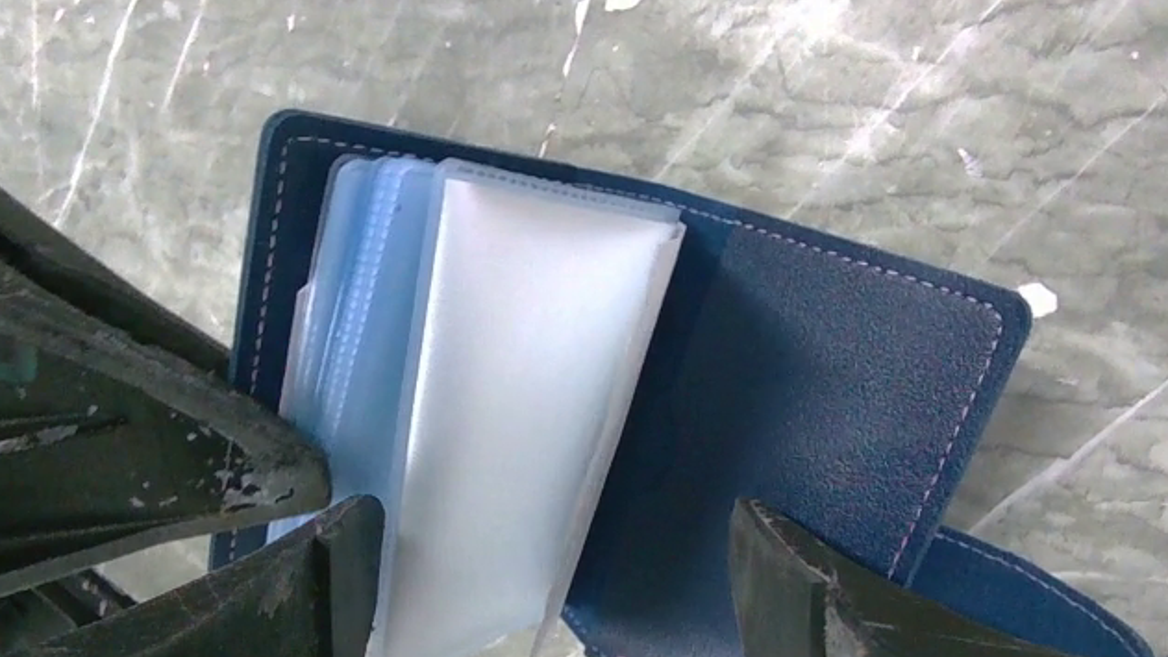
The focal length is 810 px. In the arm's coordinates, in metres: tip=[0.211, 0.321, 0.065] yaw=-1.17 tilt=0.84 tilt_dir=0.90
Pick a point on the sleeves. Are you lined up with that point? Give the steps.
Sleeves: at (526, 384)
Where the gripper would land if lowered straight down: (555, 518)
Offset right in the picture ≈ 0.001 m
Offset up in the picture ≈ 0.026 m
Picture right, in the arm's axes = (cos(yaw), sin(yaw)) = (cos(-1.17), sin(-1.17)) = (0.390, -0.921)
Picture up, in the arm's axes = (-sin(yaw), cos(yaw)) = (0.921, 0.390)
Move = offset right · picture right + offset up · picture up = 0.001 · (0.390, -0.921) + 0.026 · (0.921, 0.390) = (0.024, 0.009) m
Goal = tip + move = (0.211, 0.321) + (0.024, 0.009) = (0.235, 0.330) m
Length of the move = √(0.024² + 0.009²) = 0.026 m
Lined up (within 0.02 m)? 0.026 ≥ 0.02, so no
